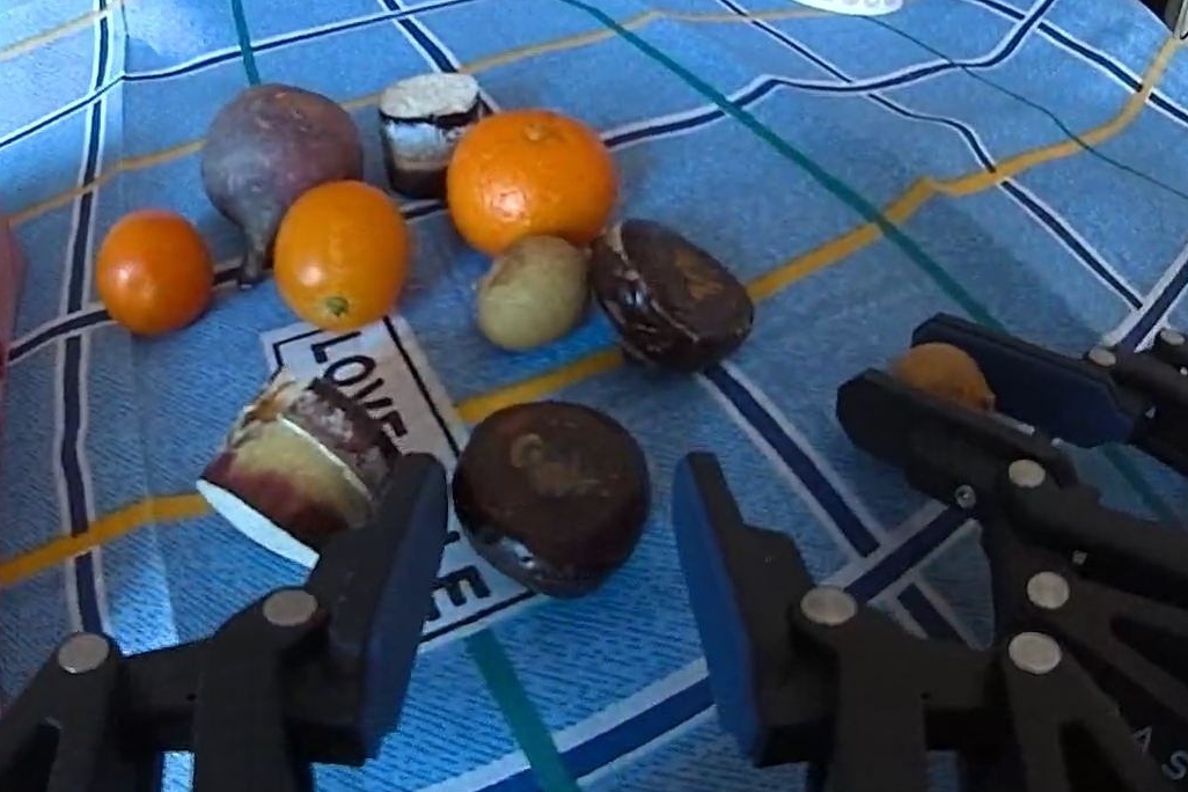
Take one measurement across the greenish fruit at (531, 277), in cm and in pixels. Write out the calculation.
Real size: about 2.6 cm
Endpoints: (530, 237), (535, 349)
Size in pixels = sqrt((535 - 530)^2 + (349 - 237)^2) = 112 px
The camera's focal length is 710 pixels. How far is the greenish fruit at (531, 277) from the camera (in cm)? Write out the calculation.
Depth = focal length * real size / size in pixels = 710 * 2.6 / 112 = 16.5 cm
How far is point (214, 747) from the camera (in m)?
0.052
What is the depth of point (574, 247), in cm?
16.9
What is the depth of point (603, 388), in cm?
16.4
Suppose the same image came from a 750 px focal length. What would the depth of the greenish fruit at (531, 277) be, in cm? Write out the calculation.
Depth = focal length * real size / size in pixels = 750 * 2.6 / 112 = 17.4 cm
